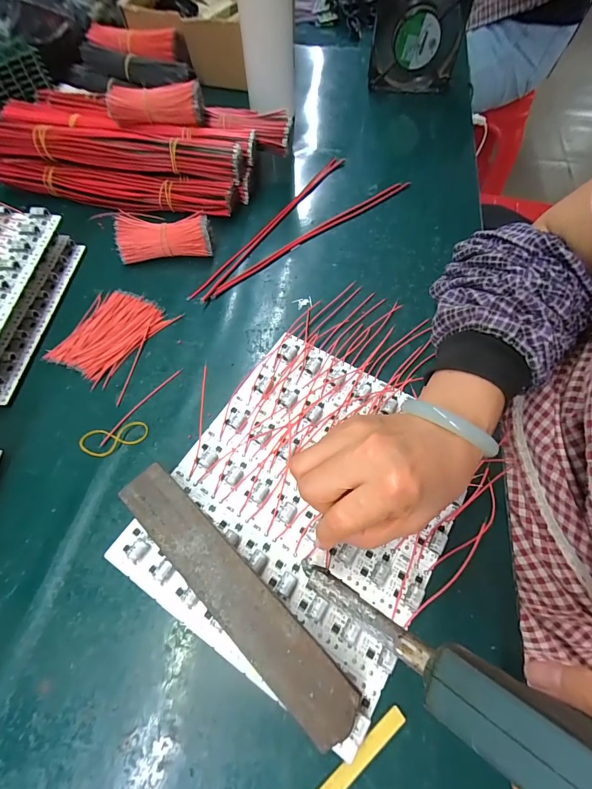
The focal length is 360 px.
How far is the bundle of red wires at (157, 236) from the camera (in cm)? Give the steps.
Edges: (115, 239), (209, 231)
Real size ~ 10.4 cm
Apparent size = sqrt((209 - 115)**2 + (239 - 231)**2) = 94 px
Distance = focal length * real size / apparent size = 360 * 10.4 / 94 = 39.8 cm
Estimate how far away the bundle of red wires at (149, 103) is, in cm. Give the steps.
Edges: (106, 108), (204, 102)
Real size ~ 11.0 cm
Apparent size = sqrt((204 - 106)**2 + (108 - 102)**2) = 98 px
Distance = focal length * real size / apparent size = 360 * 11.0 / 98 = 40.4 cm
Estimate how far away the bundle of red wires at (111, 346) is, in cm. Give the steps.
Edges: (153, 303), (92, 388)
Real size ~ 10.2 cm
Apparent size = sqrt((153 - 92)**2 + (388 - 303)**2) = 105 px
Distance = focal length * real size / apparent size = 360 * 10.2 / 105 = 35.0 cm
